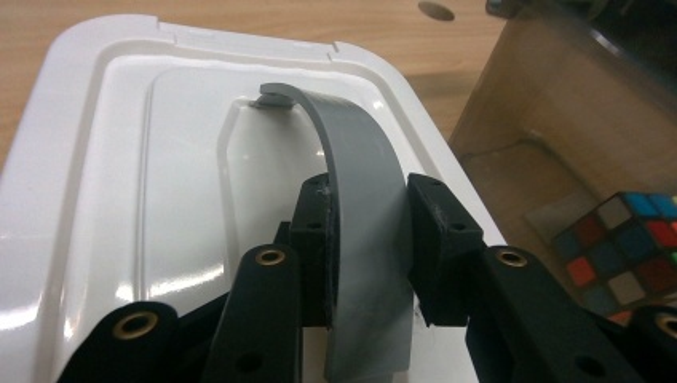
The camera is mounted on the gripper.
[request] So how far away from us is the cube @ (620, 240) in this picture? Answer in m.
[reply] The depth is 0.202 m.
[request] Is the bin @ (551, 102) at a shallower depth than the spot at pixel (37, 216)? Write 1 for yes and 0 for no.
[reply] 0
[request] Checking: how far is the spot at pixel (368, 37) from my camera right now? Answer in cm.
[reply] Estimated at 36.2 cm.
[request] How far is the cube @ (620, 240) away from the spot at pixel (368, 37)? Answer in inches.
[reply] Looks like 11.1 in.
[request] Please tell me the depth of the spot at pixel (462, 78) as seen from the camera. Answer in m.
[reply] Estimated at 0.352 m.
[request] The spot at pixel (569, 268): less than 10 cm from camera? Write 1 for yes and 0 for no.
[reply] 0
